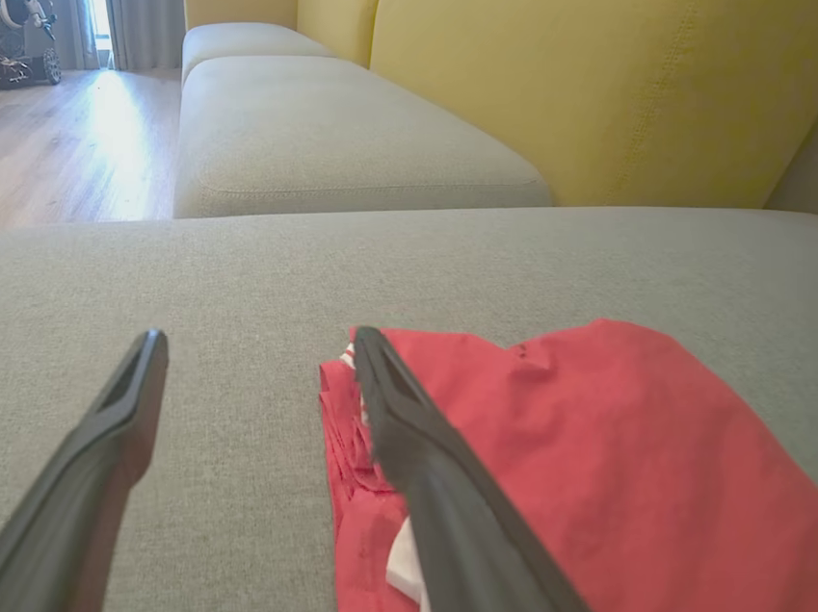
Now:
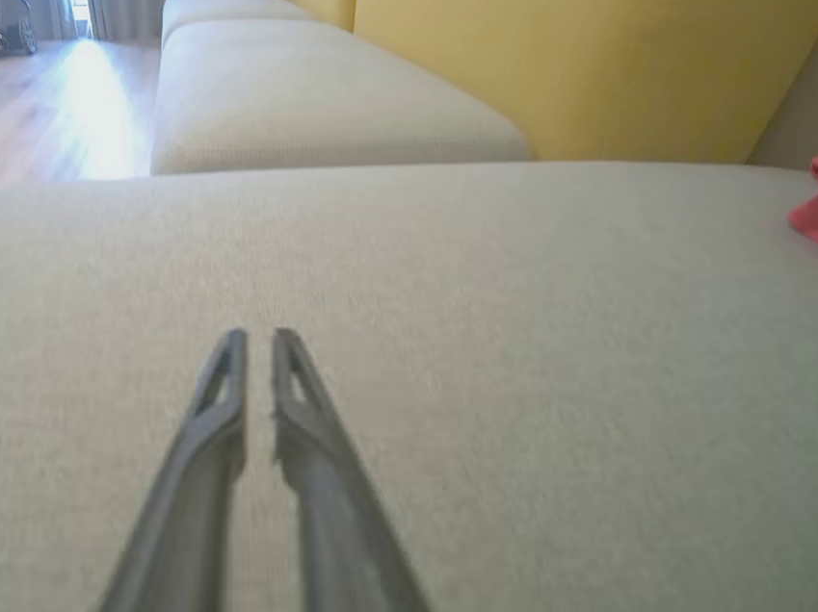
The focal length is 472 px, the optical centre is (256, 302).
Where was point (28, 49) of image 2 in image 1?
[52, 79]
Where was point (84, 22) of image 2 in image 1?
[106, 53]
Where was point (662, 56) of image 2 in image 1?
[680, 102]
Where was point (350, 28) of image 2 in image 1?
[366, 64]
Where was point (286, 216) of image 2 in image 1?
[313, 266]
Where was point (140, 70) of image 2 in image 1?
[160, 101]
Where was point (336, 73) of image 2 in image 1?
[355, 113]
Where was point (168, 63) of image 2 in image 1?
[189, 100]
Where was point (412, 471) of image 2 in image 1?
hidden
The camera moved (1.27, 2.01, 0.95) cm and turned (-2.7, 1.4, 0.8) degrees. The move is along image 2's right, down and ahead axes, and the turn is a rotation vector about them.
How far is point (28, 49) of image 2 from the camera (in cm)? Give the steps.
In image 1: (52, 79)
Lens distortion: small
Corrected for the turn = (52, 79) rotated by (2.7, -1.4, -0.8) degrees = (30, 52)
Shift in y = 52 − 49 = 3 px, too small to triangulate
Estimated depth ≈ 284.7 cm
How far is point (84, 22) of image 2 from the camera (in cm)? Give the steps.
In image 1: (106, 53)
Lens distortion: small
Corrected for the turn = (106, 53) rotated by (2.7, -1.4, -0.8) degrees = (85, 24)
Shift in y = 24 − 22 = 2 px, too small to triangulate
Estimated depth ≈ 327.2 cm
